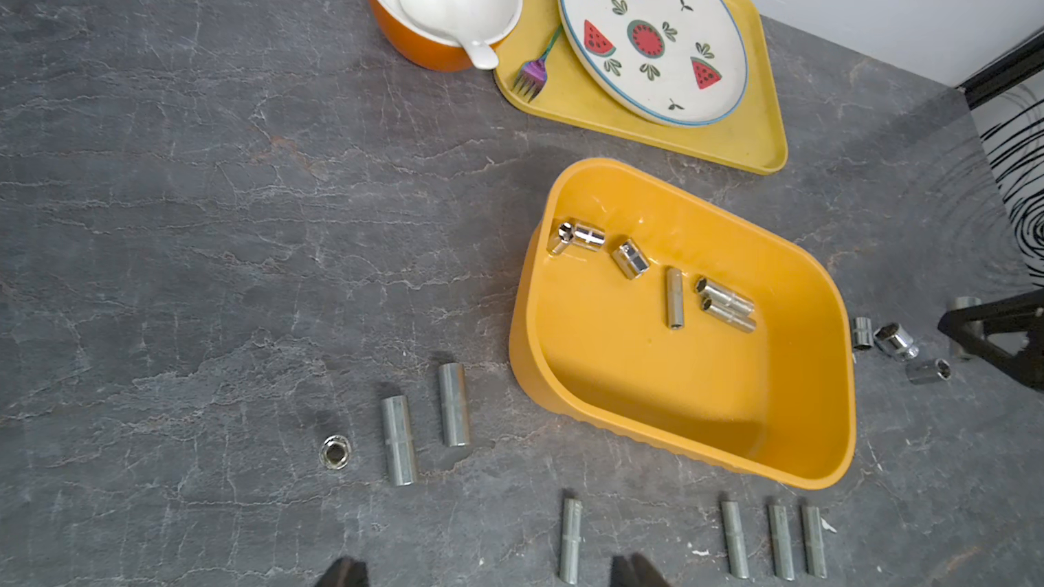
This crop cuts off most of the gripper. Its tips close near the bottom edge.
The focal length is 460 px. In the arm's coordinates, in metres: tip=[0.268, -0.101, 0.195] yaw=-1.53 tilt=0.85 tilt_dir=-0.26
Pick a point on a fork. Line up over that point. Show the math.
Fork: pixel (530, 81)
Where the gripper would land: (381, 517)
Gap right in the image ≈ 0.097 m
Gap up in the image ≈ 0.311 m
Image right, in the arm's axes = (cos(yaw), sin(yaw)) = (cos(-1.53), sin(-1.53)) = (0.041, -0.999)
Image up, in the arm's axes = (-sin(yaw), cos(yaw)) = (0.999, 0.041)
Move = gap right × image right + gap up × image up = 0.097 × (0.041, -0.999) + 0.311 × (0.999, 0.041) = (0.315, -0.084) m
Target = tip + move = (0.268, -0.101) + (0.315, -0.084) = (0.583, -0.185) m
Distance to move = √(0.315² + (-0.084)²) = 0.326 m
Already lined up (within 0.02 m)? 0.326 ≥ 0.02, so no
